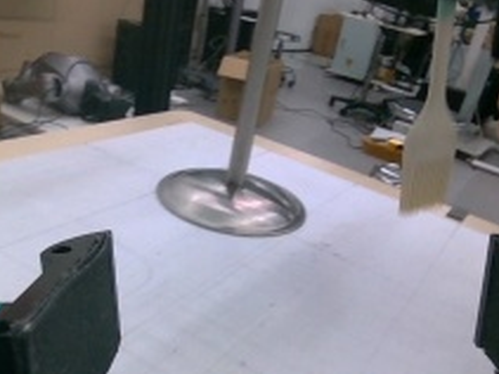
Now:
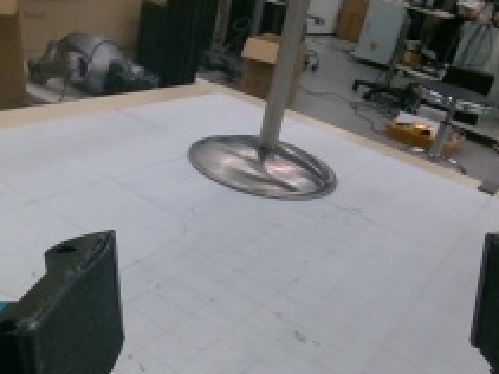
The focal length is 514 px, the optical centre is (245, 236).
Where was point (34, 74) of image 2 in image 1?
[8, 94]
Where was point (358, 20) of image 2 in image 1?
[333, 36]
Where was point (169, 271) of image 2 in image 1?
[132, 320]
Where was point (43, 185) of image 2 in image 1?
[6, 230]
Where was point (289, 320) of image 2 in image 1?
[253, 370]
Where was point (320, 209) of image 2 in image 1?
[288, 245]
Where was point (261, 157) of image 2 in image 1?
[230, 192]
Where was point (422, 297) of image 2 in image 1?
[387, 337]
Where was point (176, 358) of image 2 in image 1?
out of view
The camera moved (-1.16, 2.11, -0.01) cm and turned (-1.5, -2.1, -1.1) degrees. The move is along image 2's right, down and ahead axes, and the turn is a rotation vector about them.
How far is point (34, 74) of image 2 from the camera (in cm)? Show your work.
Same point in image 1: (8, 94)
Lens distortion: small
Corrected for the turn = (8, 94) rotated by (1.5, 2.1, 1.1) degrees = (32, 77)
Disparity in y = 77 - 74 = 3 px, too small to triangulate
Depth by eye ≈ 239.0 cm
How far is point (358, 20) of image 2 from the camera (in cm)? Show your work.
Same point in image 1: (333, 36)
Lens distortion: small
Corrected for the turn = (333, 36) rotated by (1.5, 2.1, 1.1) degrees = (358, 21)
Disparity in y = 21 - 20 = 1 px, too small to triangulate
Depth by eye ≈ 451.1 cm
